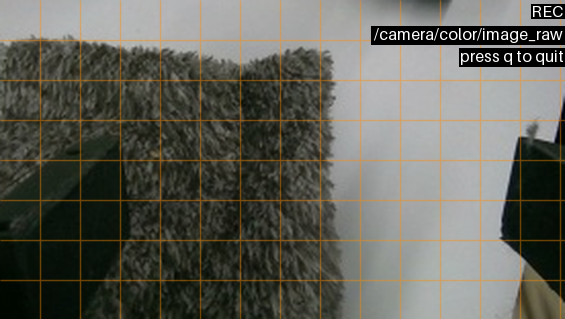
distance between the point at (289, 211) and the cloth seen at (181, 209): 3.3 cm
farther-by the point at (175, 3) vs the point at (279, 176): 6.5 cm
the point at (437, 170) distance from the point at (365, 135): 3.2 cm
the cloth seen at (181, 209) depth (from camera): 13.3 cm
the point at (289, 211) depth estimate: 12.5 cm
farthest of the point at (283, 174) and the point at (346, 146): the point at (346, 146)
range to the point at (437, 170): 18.4 cm
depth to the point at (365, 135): 18.5 cm
